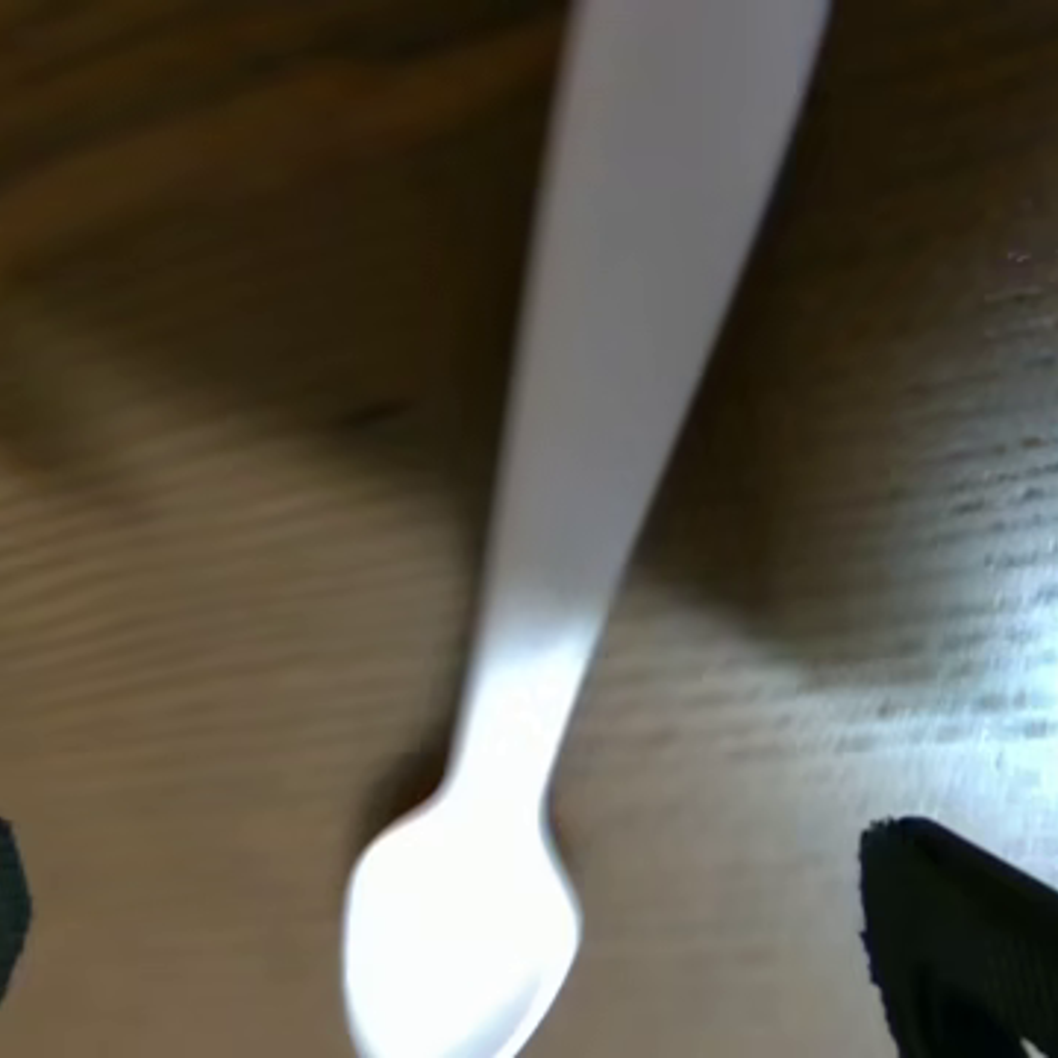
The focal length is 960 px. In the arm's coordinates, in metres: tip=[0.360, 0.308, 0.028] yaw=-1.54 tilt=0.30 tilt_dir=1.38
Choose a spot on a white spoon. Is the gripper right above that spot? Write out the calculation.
White spoon: at (686, 69)
Where the gripper would land: (498, 687)
Offset right in the picture ≈ 0.016 m
Offset up in the picture ≈ 0.075 m
Picture right, in the arm's axes = (cos(yaw), sin(yaw)) = (cos(-1.54), sin(-1.54)) = (0.031, -1.000)
Picture up, in the arm's axes = (-sin(yaw), cos(yaw)) = (1.000, 0.031)
Move = offset right × picture right + offset up × picture up = 0.016 × (0.031, -1.000) + 0.075 × (1.000, 0.031) = (0.075, -0.014) m
Target = tip + move = (0.360, 0.308) + (0.075, -0.014) = (0.435, 0.294) m
Length of the move = √(0.075² + (-0.014)²) = 0.076 m
Lined up (within 0.02 m)? 0.076 ≥ 0.02, so no
